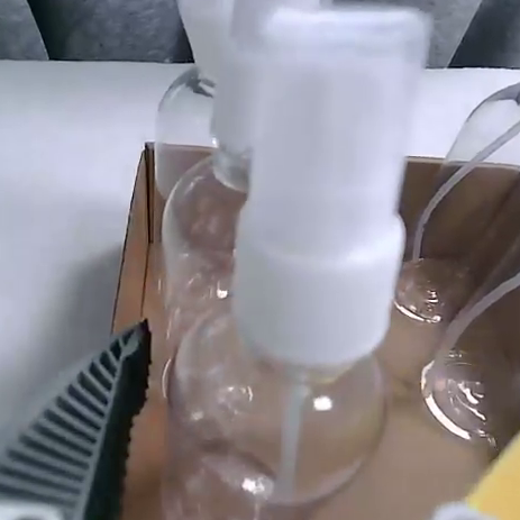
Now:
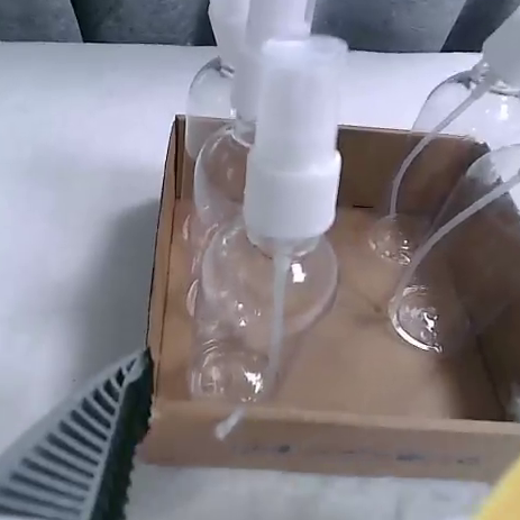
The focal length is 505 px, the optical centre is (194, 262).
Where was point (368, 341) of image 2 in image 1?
[399, 430]
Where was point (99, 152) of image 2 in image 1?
[59, 186]
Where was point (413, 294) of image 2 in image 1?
[452, 363]
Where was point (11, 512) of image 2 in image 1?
on the gripper
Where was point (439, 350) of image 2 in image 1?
[492, 443]
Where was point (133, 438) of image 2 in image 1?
on the gripper
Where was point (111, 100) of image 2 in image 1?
[76, 125]
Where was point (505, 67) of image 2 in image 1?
out of view
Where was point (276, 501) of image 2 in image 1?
out of view
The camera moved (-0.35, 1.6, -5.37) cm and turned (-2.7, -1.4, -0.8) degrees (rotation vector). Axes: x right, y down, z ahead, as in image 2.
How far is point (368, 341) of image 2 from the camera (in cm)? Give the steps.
Same point in image 1: (399, 430)
Lens distortion: small
Corrected for the turn = (399, 430) rotated by (2.7, 1.4, 0.8) degrees = (408, 408)
Disparity in y = 408 - 341 = 67 px
Pixels from centre = 408 - 262 = 146 px
Depth = (focal length * move down - pixels from centre * move ahead) / disparity = (505 * 1.6 - 146 * (-5.37)) / 67 = (808 - (-784.02)) / 67 = 1592.02 / 67 = 23.8 cm
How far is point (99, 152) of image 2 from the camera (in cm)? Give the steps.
Same point in image 1: (59, 186)
Lens distortion: small
Corrected for the turn = (59, 186) rotated by (2.7, 1.4, 0.8) degrees = (72, 160)
Disparity in x = 72 - 99 = -27 px
Pixels from centre = 72 - 194 = -122 px
Depth = (focal length * move right - pixels from centre * move ahead) / disparity = (505 * (-0.35) - (-122) * (-5.37)) / (-27) = (-176.75 - 655.14) / (-27) = -831.89 / (-27) = 30.8 cm
